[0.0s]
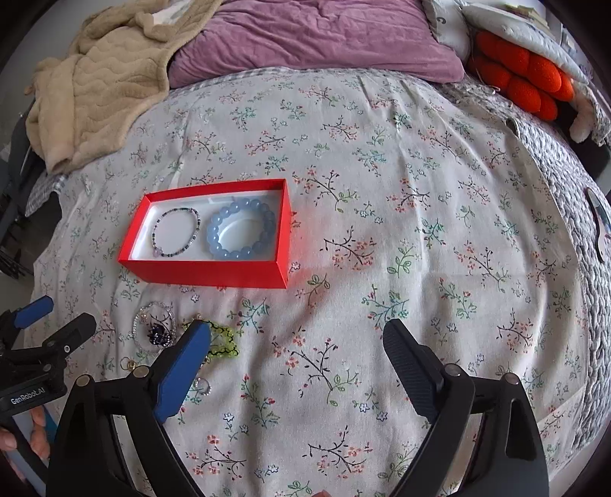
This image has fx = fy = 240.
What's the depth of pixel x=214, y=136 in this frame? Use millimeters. Pixel x=214, y=136 sits about 334 mm away.
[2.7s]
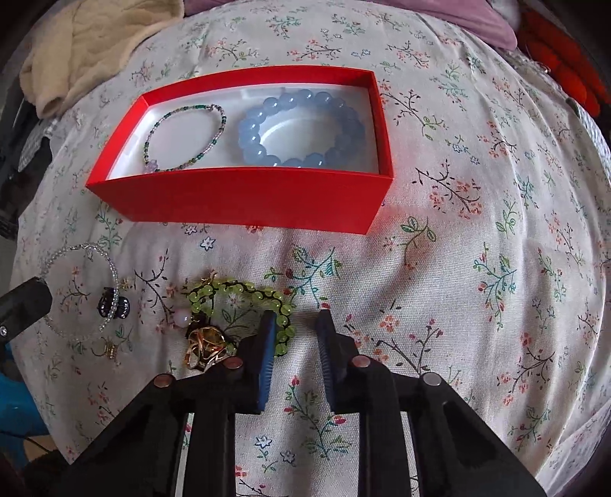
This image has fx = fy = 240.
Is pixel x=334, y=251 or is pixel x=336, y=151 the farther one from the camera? Pixel x=334, y=251 lies farther out.
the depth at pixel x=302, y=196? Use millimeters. Around 105 mm.
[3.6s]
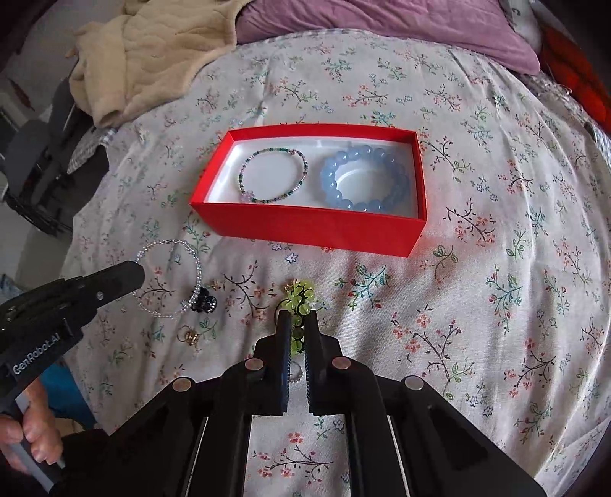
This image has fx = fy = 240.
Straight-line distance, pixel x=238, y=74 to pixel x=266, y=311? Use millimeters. Roughly 397 mm.
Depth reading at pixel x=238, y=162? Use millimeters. Pixel x=238, y=162 sits about 208 mm away.
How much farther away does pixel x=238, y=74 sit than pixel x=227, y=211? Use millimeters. 134 mm more distance.
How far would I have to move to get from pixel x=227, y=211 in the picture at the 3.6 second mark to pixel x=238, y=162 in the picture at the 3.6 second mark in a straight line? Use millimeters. 63 mm or so.
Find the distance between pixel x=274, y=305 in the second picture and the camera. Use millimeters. It's 126 mm away.
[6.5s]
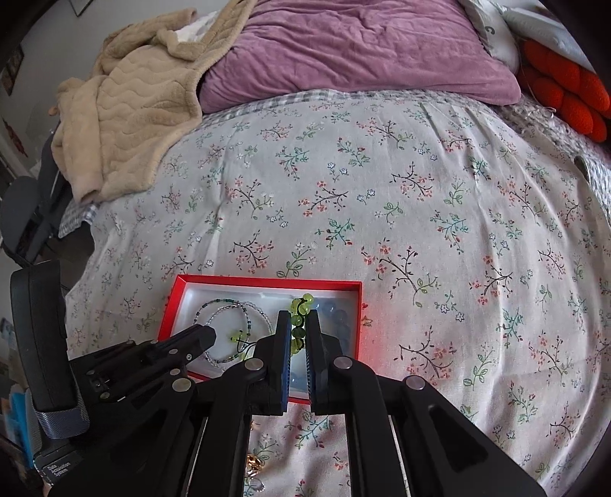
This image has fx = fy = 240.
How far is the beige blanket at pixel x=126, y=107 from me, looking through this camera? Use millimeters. Its depth is about 466 mm.
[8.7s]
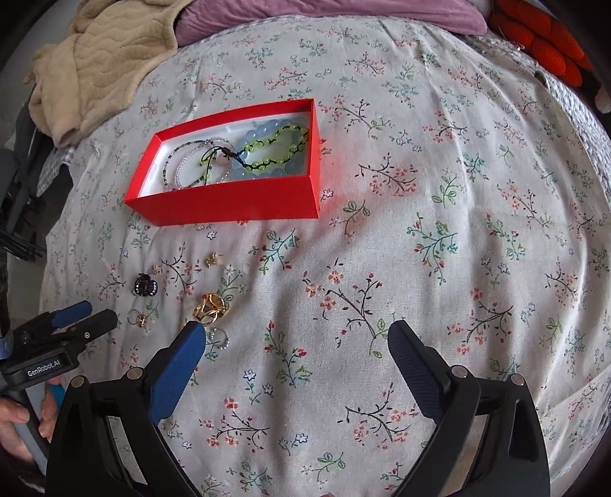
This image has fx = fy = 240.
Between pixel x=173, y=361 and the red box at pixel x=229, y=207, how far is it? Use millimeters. It comes to 138 mm.
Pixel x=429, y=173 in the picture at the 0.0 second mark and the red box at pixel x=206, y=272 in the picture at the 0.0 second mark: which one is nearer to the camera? The red box at pixel x=206, y=272 in the picture at the 0.0 second mark is nearer the lens.
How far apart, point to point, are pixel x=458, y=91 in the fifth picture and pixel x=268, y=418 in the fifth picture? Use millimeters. Somewhere around 416 mm.
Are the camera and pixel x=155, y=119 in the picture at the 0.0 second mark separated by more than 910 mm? No
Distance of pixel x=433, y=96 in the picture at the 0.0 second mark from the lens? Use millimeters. Somewhere near 325 mm.
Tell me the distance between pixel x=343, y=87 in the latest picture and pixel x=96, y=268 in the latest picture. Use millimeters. I'd say 394 mm.
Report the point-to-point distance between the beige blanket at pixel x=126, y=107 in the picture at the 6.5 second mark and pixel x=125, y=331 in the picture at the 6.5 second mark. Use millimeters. 675 mm or so.
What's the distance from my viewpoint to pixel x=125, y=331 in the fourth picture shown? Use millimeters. It's roughly 262 mm from the lens.
